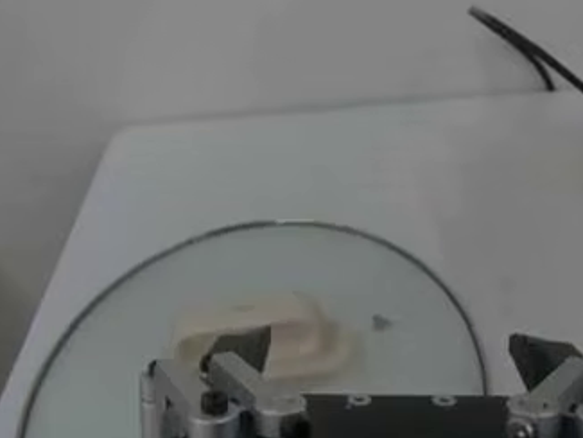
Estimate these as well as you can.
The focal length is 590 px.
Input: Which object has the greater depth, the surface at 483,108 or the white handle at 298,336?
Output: The surface at 483,108 is the more distant one.
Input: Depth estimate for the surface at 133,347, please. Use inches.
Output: I'd estimate 15.9 in.
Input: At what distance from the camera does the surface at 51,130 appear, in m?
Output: I'd estimate 0.622 m.
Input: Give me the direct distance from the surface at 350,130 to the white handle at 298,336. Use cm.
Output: Approximately 28.3 cm.
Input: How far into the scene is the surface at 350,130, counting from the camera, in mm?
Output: It's about 571 mm away.
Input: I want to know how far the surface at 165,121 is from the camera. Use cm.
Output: Depth: 61.4 cm.
